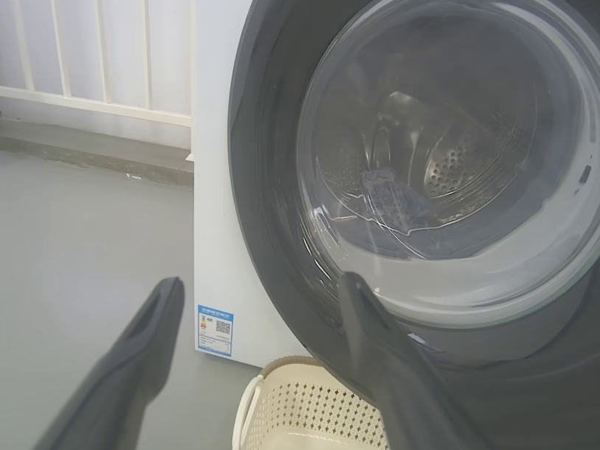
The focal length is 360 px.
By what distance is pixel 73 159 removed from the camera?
1.375 meters

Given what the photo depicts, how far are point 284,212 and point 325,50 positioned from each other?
0.649ft

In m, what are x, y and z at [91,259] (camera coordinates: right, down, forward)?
(-0.548, 0.091, 0.904)

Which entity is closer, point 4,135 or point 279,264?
point 279,264

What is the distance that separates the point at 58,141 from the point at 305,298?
141.1 cm

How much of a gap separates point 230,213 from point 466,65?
0.343 m

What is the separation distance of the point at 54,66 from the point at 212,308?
1.310 m

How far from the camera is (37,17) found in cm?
124.8

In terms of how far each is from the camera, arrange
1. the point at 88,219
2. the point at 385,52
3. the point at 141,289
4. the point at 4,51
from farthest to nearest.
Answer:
the point at 4,51
the point at 88,219
the point at 141,289
the point at 385,52

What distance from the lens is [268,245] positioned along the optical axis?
0.499 metres

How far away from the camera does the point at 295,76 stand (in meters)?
0.424

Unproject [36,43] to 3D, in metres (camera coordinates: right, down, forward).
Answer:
(-0.995, -0.694, 1.297)

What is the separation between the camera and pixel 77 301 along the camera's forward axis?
757 mm

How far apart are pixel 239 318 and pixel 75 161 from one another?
3.860 feet

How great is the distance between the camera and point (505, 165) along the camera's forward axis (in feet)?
1.444

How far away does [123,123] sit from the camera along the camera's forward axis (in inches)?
57.18

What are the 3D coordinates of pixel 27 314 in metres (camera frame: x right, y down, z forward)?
(-0.576, 0.189, 0.702)

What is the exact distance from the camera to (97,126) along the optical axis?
1.476 meters

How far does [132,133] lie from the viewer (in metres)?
1.468

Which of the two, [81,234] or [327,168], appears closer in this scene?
[327,168]

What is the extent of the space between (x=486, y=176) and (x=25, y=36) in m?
1.650

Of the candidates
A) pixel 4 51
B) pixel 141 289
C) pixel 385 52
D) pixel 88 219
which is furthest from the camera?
pixel 4 51

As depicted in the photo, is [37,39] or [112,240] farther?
[37,39]
